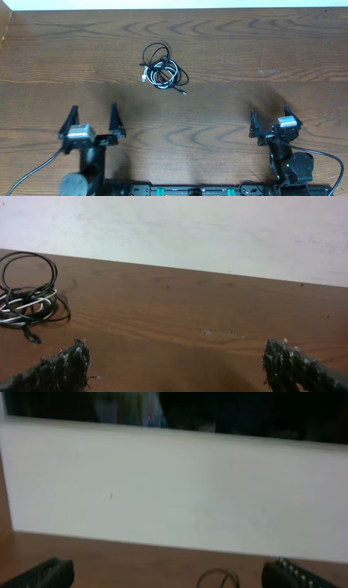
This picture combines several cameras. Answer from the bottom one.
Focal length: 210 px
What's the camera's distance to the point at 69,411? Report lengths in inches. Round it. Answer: Approx. 24 inches.
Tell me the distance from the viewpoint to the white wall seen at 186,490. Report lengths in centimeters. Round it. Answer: Approx. 64 centimeters.
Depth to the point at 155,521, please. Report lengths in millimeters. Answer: Approx. 667 millimeters.
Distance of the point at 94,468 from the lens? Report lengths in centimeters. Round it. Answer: Approx. 63 centimeters.
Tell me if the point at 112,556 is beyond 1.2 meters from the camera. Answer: No.
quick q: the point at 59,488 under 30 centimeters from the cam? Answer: No.
